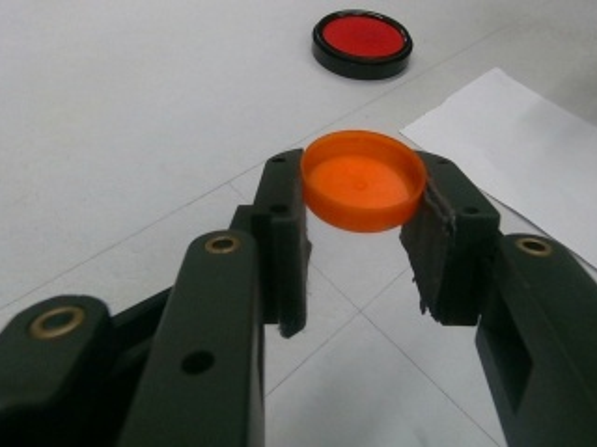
<question>The spot at pixel <586, 168>: more than 0.4 metres from the lens or not?
A. Yes
B. No</question>
<answer>B. No</answer>
<question>Of the spot at pixel <181, 166> and the spot at pixel <489, 84>, which lies nearer to the camera?
A. the spot at pixel <181, 166>
B. the spot at pixel <489, 84></question>
<answer>A. the spot at pixel <181, 166></answer>
<question>depth check: the spot at pixel <15, 159> vs the spot at pixel <506, 79>, which is farther
A. the spot at pixel <15, 159>
B. the spot at pixel <506, 79></question>
<answer>B. the spot at pixel <506, 79></answer>
